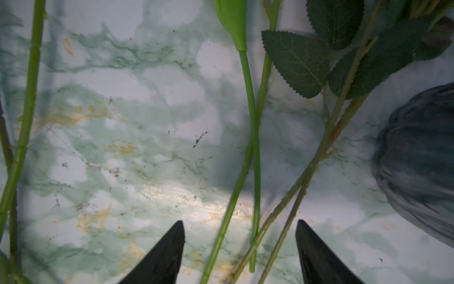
The fingertips would draw even with the stem seen at column 303, row 180 after a forward move of 39 mm.
The side-to-side move that centers the gripper on the stem seen at column 303, row 180 is 54 mm to the right.
In end-effector coordinates, the vertical delta from the gripper's pointing axis to the stem seen at column 303, row 180 is 2 mm up.
